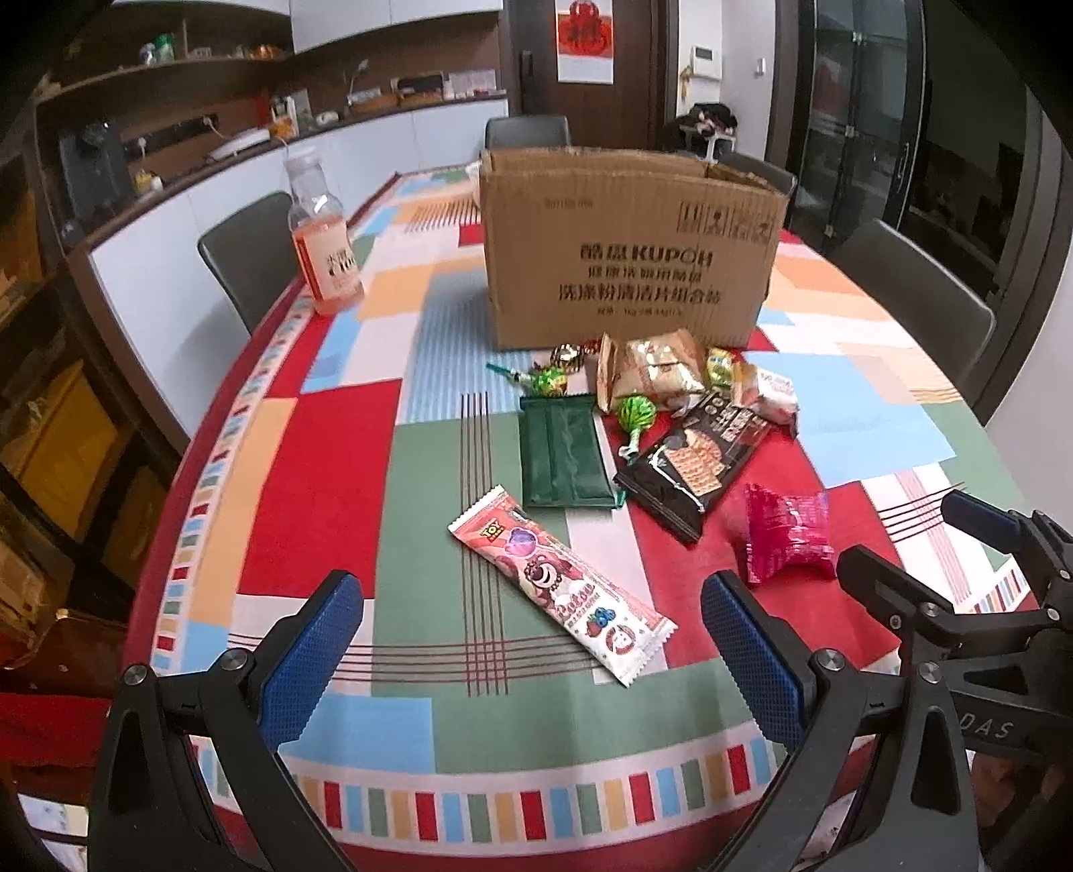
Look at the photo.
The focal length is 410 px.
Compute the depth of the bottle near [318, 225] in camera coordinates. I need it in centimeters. Approximately 33.8 cm.
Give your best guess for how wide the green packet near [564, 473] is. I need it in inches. Approximately 2.0 in.
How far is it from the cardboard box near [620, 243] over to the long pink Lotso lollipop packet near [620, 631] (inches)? Approximately 9.9 in.
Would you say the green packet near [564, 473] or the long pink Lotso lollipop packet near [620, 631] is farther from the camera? The green packet.
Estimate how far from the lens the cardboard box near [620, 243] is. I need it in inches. Approximately 10.4 in.
